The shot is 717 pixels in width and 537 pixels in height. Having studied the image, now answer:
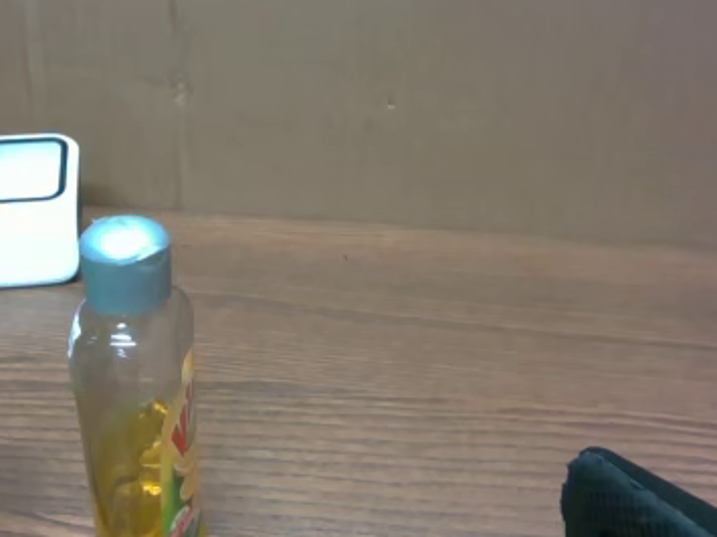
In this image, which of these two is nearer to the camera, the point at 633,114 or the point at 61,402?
the point at 61,402

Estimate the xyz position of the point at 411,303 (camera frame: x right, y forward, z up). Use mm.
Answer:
(38, 513, -26)

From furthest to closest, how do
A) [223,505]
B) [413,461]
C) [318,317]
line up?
[318,317]
[413,461]
[223,505]

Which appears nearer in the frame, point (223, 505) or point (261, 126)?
point (223, 505)

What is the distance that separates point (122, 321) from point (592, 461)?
0.538 ft

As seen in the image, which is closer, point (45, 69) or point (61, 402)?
point (61, 402)

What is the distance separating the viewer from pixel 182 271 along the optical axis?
527 mm

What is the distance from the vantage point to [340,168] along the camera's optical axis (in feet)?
2.02

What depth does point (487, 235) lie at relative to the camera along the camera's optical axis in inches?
25.04

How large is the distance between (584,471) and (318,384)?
0.33m

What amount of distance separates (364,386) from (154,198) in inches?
12.97

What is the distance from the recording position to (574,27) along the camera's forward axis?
558 mm

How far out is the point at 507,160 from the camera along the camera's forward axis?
24.00 inches

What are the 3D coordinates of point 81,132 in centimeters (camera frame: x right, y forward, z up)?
(-26.9, 60.2, 13.3)

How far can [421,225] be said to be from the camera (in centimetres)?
63.9

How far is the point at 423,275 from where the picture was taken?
555 millimetres

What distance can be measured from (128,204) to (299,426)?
0.36 metres

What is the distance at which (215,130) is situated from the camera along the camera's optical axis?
0.60 m

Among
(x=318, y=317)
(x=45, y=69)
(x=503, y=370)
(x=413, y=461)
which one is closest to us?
(x=413, y=461)

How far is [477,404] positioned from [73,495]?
0.775 feet

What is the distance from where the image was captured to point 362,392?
1.349 feet

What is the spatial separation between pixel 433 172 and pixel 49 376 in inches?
14.89

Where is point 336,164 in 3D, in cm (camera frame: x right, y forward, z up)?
(-2.2, 61.4, 9.7)
